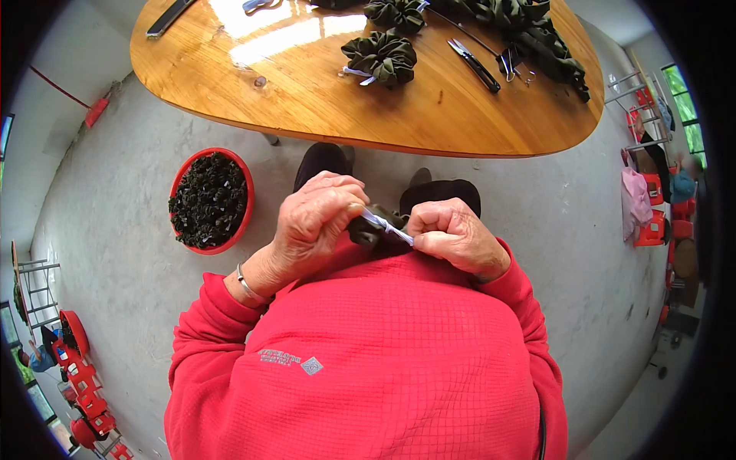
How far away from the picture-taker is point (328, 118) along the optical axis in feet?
0.781

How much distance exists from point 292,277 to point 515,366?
0.230 meters

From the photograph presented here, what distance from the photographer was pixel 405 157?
945 millimetres

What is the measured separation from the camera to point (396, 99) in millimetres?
240

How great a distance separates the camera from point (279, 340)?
16.9 cm

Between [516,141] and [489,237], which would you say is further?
[516,141]

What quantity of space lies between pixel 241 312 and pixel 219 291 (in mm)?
36

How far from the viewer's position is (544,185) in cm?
94.7

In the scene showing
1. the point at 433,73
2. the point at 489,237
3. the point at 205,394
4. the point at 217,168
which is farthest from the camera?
the point at 217,168

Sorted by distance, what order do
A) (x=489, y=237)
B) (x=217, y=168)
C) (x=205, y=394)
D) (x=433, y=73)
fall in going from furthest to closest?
(x=217, y=168) > (x=433, y=73) > (x=489, y=237) > (x=205, y=394)

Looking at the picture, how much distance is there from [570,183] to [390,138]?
1453 mm

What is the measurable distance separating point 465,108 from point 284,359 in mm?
321

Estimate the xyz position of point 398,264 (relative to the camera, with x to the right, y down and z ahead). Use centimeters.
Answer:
(4.7, 3.7, 23.8)

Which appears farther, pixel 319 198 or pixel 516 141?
pixel 516 141

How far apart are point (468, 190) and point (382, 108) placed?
1.328 feet

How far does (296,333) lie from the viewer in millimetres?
168

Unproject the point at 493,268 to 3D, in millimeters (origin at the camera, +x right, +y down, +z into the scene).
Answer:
(144, 40, 208)

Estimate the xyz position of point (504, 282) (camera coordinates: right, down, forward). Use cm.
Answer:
(16.3, 5.8, 20.9)

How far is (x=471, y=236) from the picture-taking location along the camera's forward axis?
19.7cm

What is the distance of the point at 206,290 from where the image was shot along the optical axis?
0.782ft

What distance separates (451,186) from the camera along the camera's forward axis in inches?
22.34

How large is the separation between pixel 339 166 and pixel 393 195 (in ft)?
1.353
